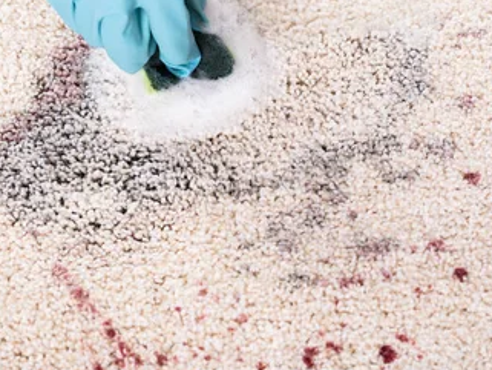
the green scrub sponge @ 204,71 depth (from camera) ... 0.90 m
